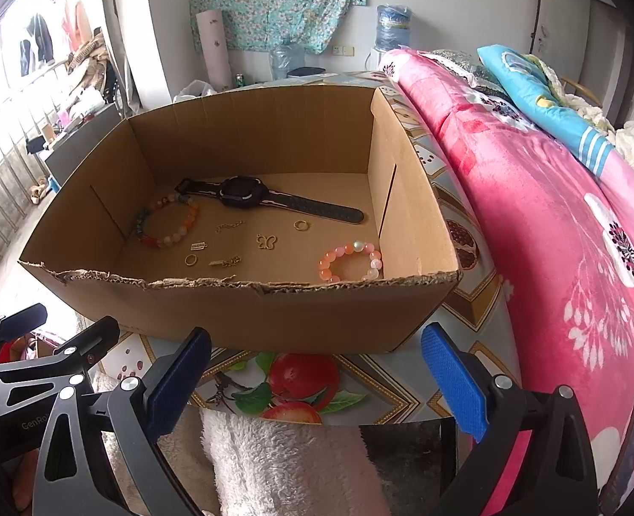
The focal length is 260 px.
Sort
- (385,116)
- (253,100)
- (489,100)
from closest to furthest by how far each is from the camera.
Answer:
1. (385,116)
2. (253,100)
3. (489,100)

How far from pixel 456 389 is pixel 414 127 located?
41.2 centimetres

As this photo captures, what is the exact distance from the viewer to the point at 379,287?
95 millimetres

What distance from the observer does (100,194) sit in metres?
0.20

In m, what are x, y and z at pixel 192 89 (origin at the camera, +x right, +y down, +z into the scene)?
(-0.882, -1.198, 1.419)

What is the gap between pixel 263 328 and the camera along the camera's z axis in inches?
5.39

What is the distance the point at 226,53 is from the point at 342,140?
79.27 inches

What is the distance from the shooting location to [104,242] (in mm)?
216

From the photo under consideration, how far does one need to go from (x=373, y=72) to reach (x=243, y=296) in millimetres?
742

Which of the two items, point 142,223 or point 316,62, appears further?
point 316,62

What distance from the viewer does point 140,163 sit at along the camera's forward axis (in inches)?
10.47

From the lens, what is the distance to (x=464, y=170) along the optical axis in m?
0.33

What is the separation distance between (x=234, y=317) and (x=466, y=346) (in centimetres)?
17.3

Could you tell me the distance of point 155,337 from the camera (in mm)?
186

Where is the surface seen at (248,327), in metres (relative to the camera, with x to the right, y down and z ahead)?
(-0.037, 0.038, 0.136)

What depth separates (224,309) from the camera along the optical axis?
11.4 centimetres

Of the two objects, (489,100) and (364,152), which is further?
(489,100)

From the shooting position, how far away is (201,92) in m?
1.50

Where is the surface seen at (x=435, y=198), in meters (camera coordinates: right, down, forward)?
(0.057, -0.028, 0.115)

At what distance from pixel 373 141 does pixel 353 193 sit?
6.2 centimetres

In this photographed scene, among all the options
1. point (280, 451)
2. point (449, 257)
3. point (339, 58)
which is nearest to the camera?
point (449, 257)

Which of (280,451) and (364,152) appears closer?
(280,451)

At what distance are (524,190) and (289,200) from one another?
0.950 feet
